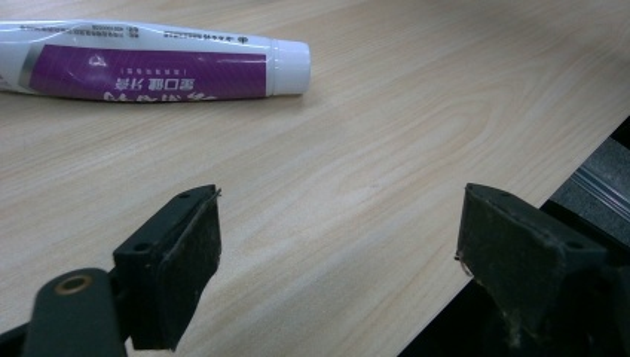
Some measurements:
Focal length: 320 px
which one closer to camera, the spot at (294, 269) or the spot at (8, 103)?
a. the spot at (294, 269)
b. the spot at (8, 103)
a.
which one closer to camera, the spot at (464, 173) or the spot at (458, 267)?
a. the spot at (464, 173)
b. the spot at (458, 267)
b.
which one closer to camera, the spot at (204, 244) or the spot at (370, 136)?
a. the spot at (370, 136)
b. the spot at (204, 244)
b.
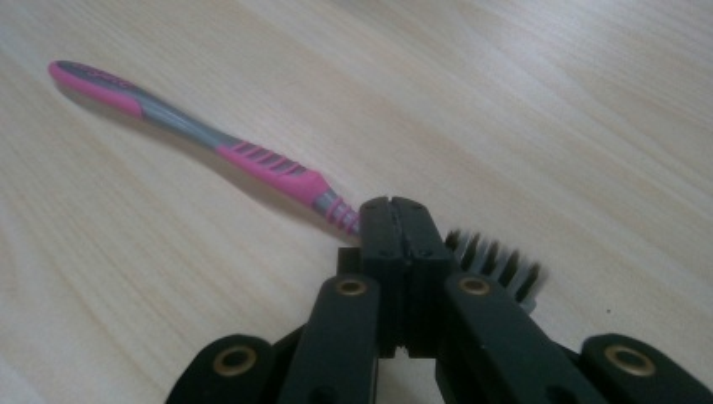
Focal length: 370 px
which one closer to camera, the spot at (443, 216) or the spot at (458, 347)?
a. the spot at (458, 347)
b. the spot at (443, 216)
a.
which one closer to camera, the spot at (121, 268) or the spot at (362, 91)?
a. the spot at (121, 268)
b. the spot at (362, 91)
a.
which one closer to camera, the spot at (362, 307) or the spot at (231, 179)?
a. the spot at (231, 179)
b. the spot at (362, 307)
b.
